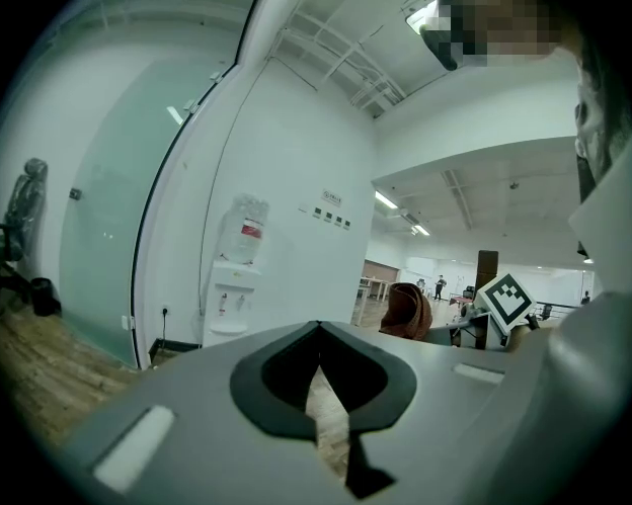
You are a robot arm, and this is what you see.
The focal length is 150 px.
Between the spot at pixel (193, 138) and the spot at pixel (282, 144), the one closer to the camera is the spot at pixel (193, 138).
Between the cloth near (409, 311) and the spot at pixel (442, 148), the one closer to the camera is the cloth near (409, 311).
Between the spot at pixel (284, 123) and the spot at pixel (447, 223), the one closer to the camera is the spot at pixel (284, 123).
